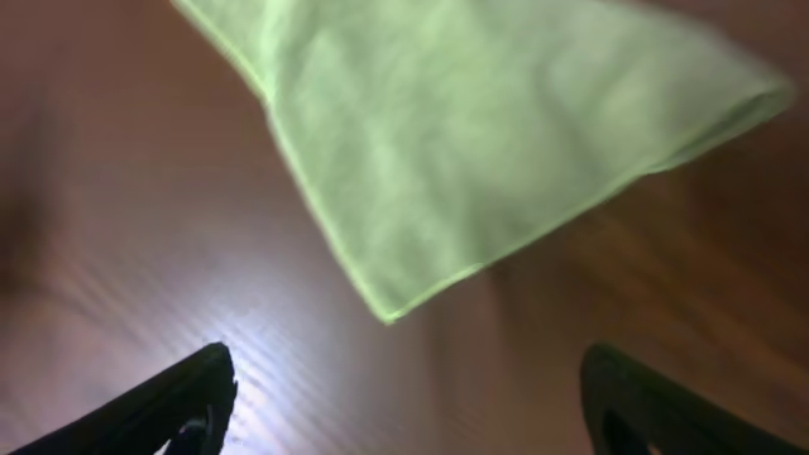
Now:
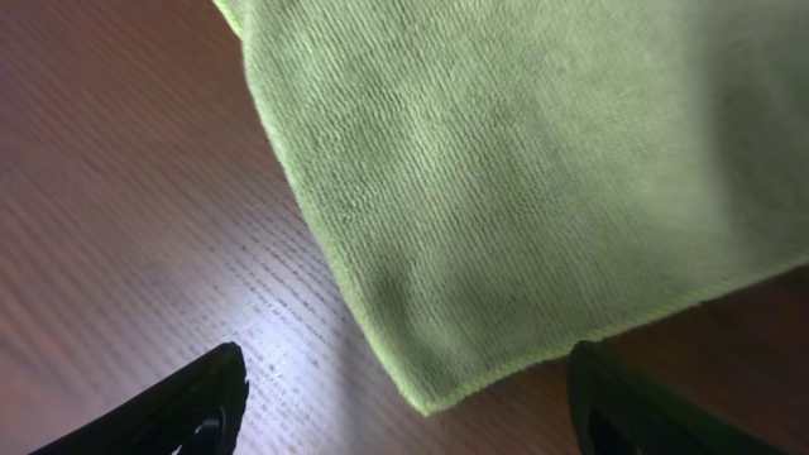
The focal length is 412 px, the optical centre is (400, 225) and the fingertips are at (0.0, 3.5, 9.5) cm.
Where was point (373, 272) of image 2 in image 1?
[352, 235]
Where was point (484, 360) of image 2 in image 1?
[422, 284]
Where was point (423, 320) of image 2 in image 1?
[382, 261]
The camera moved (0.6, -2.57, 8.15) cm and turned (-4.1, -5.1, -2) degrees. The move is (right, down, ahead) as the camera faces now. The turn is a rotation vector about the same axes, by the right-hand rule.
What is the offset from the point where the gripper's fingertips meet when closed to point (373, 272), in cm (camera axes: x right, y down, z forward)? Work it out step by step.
Match in image 1: (352, 235)
Lens distortion: small
Without the rotation = (352, 235) rotated by (4.1, 5.1, 2) degrees = (389, 204)
Shift in y = 204 − 272 = -68 px
Pixels from centre = 204 − 225 = -21 px
Depth = (focal length × move down − pixels from centre × move ahead) ÷ shift = (412 × (-2.57) − (-21) × 8.15) ÷ (-68) = (-1058.84 − (-171.15)) ÷ (-68) = -887.69 ÷ (-68) = 13.1 cm
Right of the camera = (x − centre x) × depth ÷ focal length = (373 − 400) × 13.1 ÷ 412 = -0.9 cm
Down from the camera = (y − centre y) × depth ÷ focal length = (272 − 225) × 13.1 ÷ 412 = 1.5 cm
Offset = (right, down, depth) − fingertips = (-0.9, 1.5, 13.1) − (0.0, 3.5, 9.5) = (-0.9, -2.0, 3.6) cm
Would closing now pinch that exact spot? no
